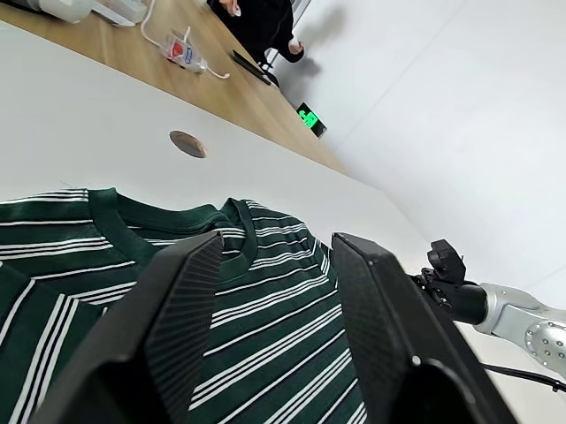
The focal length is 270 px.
Depth check: is the shirt located at column 265, row 299 in front of pixel column 188, row 62 from the camera's point of view? Answer yes or no. Yes
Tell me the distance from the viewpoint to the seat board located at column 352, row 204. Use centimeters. I don't see any seat board in this image.
